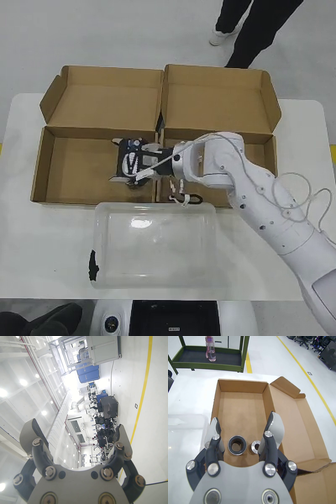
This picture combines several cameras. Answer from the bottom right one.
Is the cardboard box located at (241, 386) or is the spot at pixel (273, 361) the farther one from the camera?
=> the spot at pixel (273, 361)
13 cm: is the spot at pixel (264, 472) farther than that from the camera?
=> no
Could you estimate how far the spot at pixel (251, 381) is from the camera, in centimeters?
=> 31.3 cm
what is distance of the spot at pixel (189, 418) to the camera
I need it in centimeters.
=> 19.3 cm
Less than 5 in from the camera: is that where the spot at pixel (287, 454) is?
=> no
